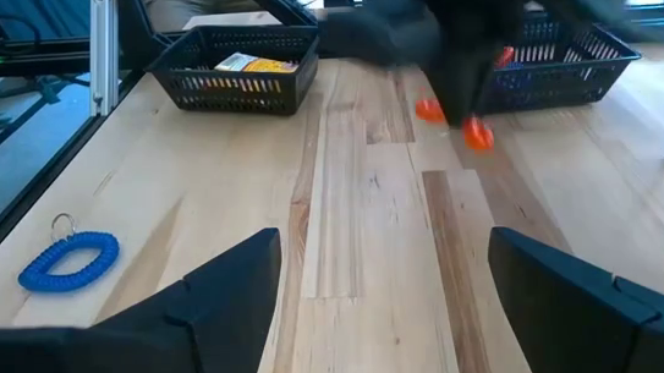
* **range to the blue coil near <36, 279>:** 25 cm
* **gripper-frame in-plane gripper move to the blue coil near <36, 279>:** left: 22 cm, down: 10 cm
* **the basket near <204, 88> left-right relation to gripper:** left
